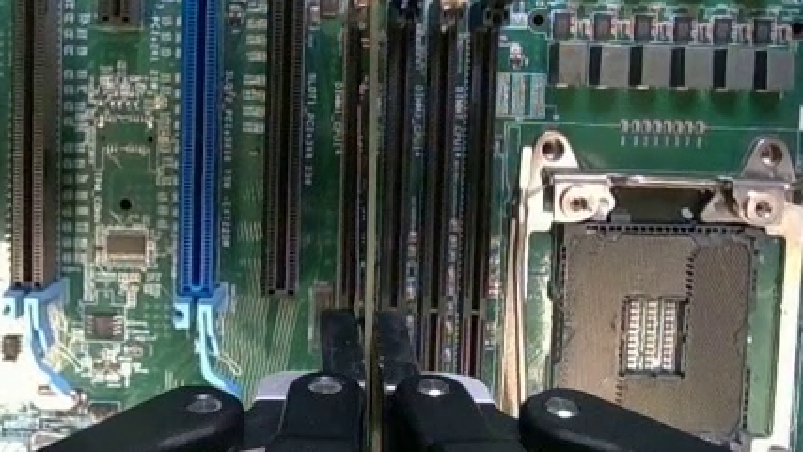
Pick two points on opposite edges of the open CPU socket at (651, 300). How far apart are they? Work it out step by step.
Physical span ≈ 7.7 cm
Endpoints: (506, 297), (801, 305)
Span in the image = √((801 - 506)² + (305 - 297)²) = 295 px
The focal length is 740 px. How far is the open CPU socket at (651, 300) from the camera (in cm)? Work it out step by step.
Depth = focal length · physical span / span in the image = 740 · 7.7 / 295 = 19.3 cm
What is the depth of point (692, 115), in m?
0.187
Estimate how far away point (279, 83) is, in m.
0.178
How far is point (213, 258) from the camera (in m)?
0.179
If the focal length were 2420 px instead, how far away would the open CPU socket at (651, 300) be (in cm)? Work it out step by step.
Depth = focal length · physical span / span in the image = 2420 · 7.7 / 295 = 63.2 cm
